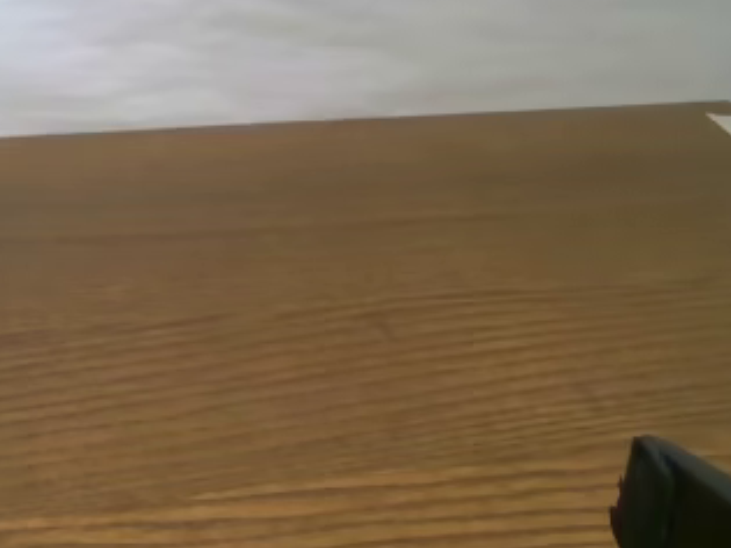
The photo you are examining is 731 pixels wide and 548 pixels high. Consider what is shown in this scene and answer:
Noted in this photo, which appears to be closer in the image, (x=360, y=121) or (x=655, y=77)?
(x=360, y=121)

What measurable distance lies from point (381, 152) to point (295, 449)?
32.0 centimetres

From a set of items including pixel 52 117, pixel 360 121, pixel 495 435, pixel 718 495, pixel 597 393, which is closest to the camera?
pixel 718 495

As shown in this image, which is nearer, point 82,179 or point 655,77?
point 82,179

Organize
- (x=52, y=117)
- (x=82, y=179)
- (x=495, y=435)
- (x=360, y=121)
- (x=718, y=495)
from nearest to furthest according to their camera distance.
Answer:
(x=718, y=495) < (x=495, y=435) < (x=82, y=179) < (x=52, y=117) < (x=360, y=121)

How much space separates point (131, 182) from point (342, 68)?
0.21 m

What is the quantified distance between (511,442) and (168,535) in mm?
156

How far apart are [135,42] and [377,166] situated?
210mm

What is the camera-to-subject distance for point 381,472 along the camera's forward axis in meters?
0.33

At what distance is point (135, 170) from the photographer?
0.54m

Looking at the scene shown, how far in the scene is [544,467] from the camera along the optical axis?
0.34 m

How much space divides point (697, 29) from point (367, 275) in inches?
17.11

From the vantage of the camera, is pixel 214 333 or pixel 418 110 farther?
pixel 418 110

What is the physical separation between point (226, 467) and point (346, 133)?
366 mm

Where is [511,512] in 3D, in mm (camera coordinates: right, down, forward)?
(57, 96, 320)

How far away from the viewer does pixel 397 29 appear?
2.035ft

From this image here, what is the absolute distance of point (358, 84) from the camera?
0.64 m

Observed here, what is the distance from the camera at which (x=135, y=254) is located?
17.69 inches

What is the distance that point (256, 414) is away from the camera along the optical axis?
34.8 centimetres

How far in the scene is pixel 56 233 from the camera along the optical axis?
0.46 meters

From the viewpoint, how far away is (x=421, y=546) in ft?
0.98

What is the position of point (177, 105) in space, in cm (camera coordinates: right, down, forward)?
(-15.4, -13.8, 60.2)

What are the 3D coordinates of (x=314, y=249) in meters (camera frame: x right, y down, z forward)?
(-0.033, -0.015, 0.473)
